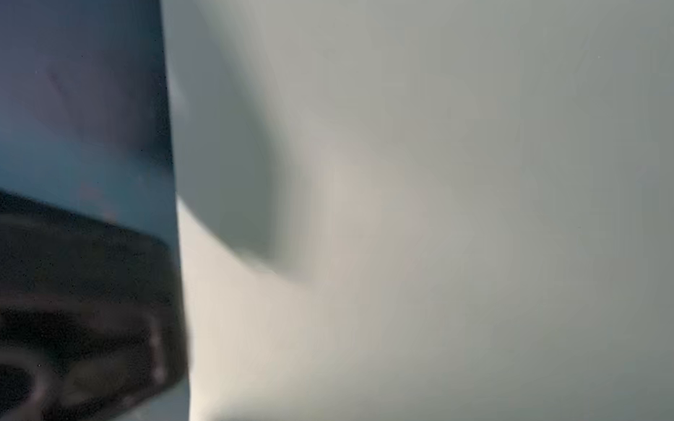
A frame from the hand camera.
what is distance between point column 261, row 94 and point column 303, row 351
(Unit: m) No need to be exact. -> 0.03 m
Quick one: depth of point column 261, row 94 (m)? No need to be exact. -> 0.06 m
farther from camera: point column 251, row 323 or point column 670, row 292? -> point column 251, row 323
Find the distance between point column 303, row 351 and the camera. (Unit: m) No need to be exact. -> 0.07 m
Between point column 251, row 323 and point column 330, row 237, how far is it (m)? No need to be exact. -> 0.02 m
